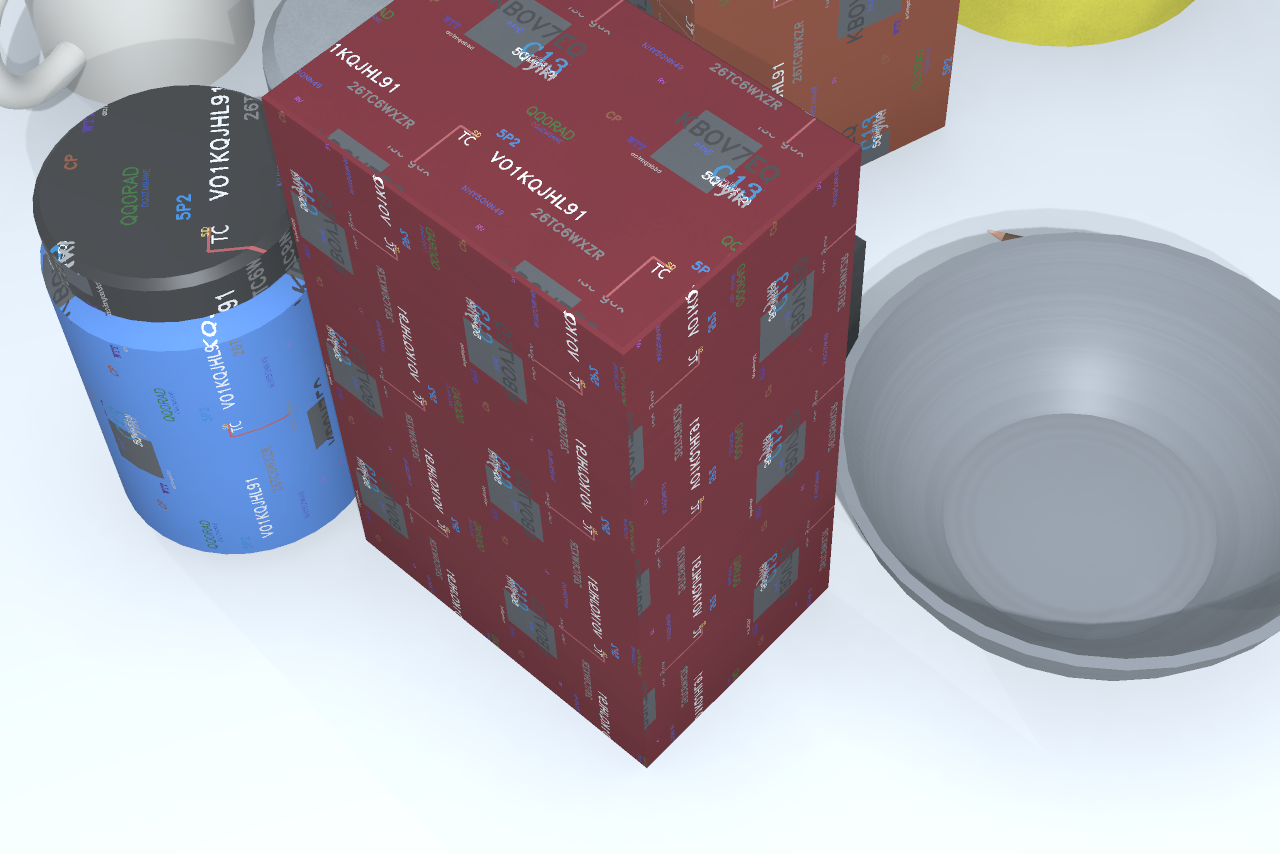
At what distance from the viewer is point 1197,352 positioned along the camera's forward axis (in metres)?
0.576

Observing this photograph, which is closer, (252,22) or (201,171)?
(201,171)

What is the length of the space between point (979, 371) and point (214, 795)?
224 millimetres

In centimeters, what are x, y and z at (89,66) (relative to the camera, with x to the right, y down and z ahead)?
(-16.4, -10.8, 65.9)

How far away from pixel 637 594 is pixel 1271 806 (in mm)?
169

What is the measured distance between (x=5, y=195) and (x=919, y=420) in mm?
278

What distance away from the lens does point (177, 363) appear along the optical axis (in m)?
0.502

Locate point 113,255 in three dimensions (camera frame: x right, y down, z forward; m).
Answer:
(-0.117, -0.038, 0.489)

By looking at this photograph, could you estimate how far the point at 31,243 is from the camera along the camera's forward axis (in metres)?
0.639

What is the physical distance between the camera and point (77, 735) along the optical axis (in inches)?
21.43

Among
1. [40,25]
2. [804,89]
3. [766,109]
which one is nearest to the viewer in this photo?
[766,109]

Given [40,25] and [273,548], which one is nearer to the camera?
[273,548]

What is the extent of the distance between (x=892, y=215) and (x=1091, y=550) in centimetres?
12.5

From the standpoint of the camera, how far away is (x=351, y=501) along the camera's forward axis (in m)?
0.576

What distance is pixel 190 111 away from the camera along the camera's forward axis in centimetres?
51.5

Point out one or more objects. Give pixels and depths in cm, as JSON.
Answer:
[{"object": "jar", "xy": [193, 318], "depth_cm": 49.4}]

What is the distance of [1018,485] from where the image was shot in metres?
0.575

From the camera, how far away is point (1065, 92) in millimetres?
663
